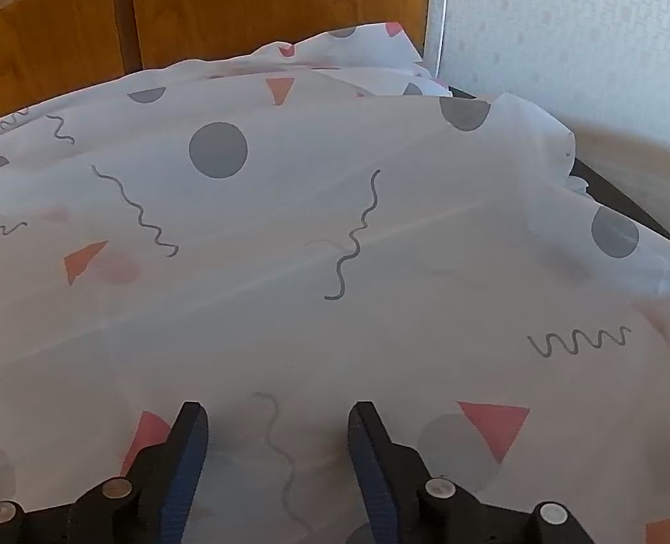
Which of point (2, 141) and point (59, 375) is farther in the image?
point (2, 141)

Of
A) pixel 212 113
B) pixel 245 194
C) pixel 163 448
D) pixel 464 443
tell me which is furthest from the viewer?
pixel 212 113

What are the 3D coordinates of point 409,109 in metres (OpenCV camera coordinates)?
(0.042, -0.087, 0.199)

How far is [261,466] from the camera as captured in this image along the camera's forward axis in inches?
4.23

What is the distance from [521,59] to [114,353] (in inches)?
19.10

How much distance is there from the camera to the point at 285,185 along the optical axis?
0.20 m

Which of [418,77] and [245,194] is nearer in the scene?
[245,194]

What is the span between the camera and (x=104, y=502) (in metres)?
0.06

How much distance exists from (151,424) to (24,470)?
51 mm

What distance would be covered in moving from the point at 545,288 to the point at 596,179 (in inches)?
8.74

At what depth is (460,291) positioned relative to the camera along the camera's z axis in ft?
0.56

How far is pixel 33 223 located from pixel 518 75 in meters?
0.49

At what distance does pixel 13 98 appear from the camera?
10.87 inches

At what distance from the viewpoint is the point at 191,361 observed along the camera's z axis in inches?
5.21

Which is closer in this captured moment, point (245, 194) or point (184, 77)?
point (245, 194)

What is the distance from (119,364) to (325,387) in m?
0.08

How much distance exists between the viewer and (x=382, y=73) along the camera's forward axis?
327mm

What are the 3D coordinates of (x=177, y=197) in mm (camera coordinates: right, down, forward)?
(-83, -41, 199)

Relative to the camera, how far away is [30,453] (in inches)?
3.73

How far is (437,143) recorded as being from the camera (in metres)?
0.20

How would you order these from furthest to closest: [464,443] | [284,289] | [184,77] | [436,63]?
[436,63], [184,77], [284,289], [464,443]

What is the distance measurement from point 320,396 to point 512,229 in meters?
0.14

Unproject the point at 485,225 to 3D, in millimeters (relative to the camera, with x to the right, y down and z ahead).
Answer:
(82, -26, 205)
